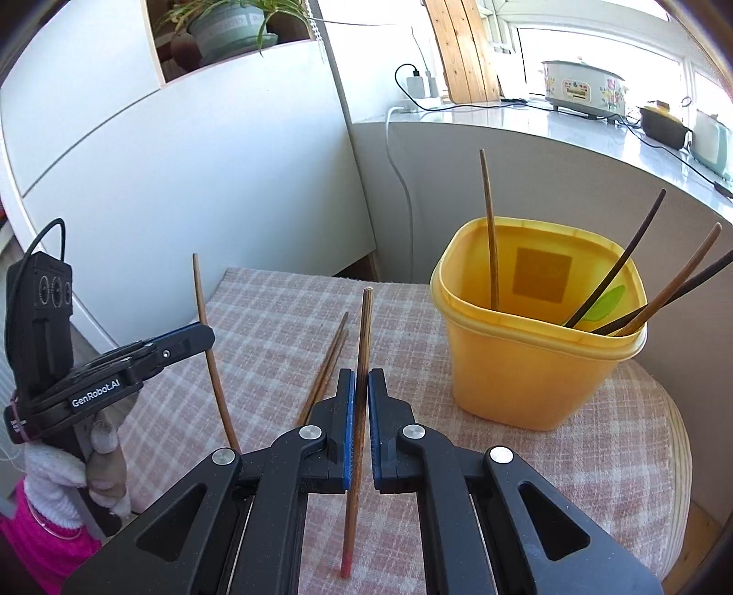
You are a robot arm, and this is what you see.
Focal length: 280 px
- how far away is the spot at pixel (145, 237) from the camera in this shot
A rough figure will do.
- The camera depth at the spot at pixel (145, 237) is 358 mm.
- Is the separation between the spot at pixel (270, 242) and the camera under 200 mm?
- no
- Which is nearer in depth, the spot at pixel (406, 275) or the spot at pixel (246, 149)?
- Comparing how far the spot at pixel (406, 275) and the spot at pixel (246, 149) are from the camera, the nearer is the spot at pixel (246, 149).
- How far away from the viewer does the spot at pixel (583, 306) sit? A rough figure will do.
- The estimated depth of the spot at pixel (583, 306) from the camera is 155 mm.
